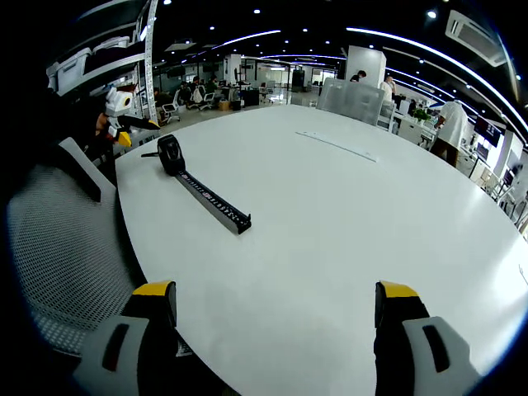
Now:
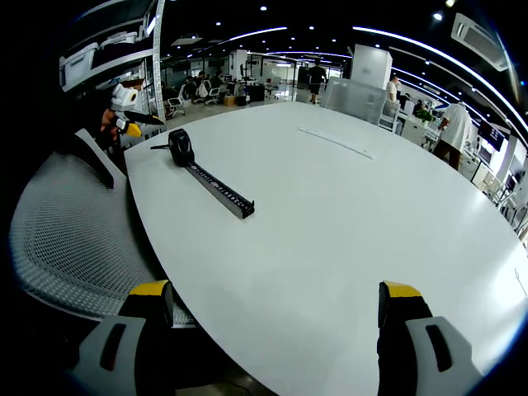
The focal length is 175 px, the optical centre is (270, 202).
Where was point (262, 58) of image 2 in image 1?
[256, 62]
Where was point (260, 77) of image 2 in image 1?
[254, 81]
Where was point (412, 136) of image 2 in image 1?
[409, 136]
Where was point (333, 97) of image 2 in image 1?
[329, 99]
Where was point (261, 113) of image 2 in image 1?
[256, 117]
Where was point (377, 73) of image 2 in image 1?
[371, 73]
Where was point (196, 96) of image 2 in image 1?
[191, 102]
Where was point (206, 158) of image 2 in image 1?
[197, 167]
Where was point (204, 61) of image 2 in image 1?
[198, 66]
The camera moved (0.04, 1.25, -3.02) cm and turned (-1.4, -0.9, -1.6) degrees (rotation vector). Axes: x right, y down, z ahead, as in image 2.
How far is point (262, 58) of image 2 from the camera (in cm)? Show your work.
In image 1: (256, 62)
Lens distortion: too large to triangulate
Depth ≈ 488.0 cm
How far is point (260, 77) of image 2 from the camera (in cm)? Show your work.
In image 1: (254, 81)
Lens distortion: too large to triangulate
Depth ≈ 503.1 cm
